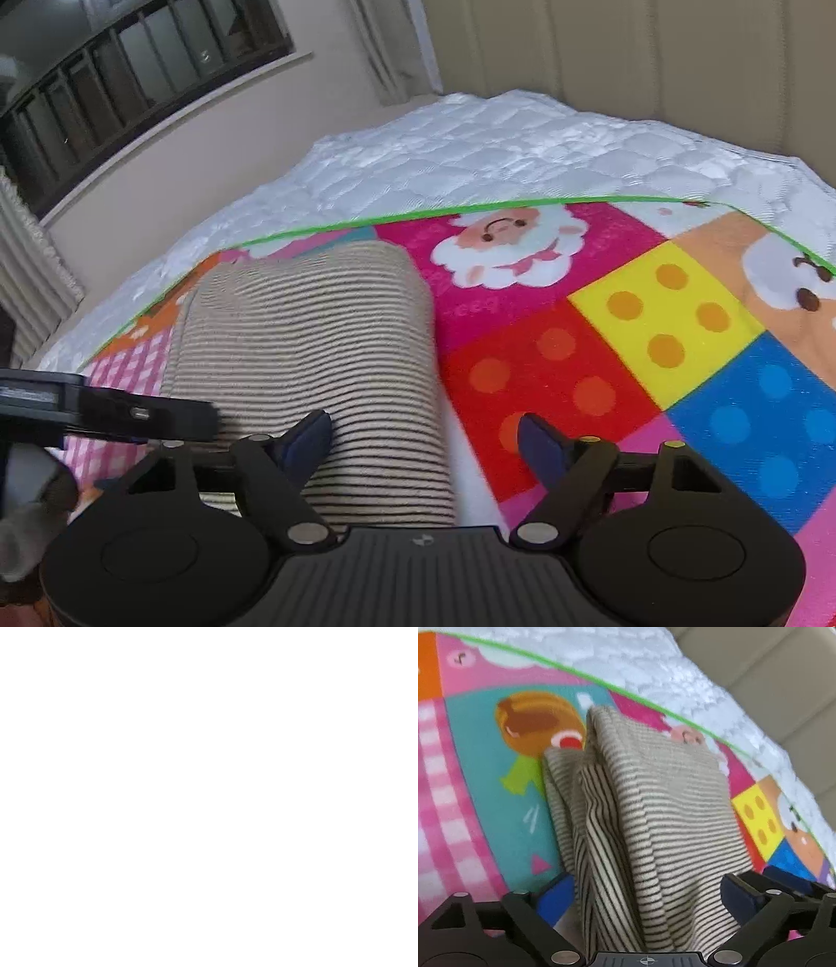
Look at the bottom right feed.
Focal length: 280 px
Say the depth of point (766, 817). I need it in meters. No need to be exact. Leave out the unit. 0.37
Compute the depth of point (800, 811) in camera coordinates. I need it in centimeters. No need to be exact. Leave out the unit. 51
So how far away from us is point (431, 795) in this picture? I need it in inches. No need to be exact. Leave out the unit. 6
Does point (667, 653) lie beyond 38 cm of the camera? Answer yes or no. Yes.
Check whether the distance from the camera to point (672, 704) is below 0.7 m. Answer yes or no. Yes.
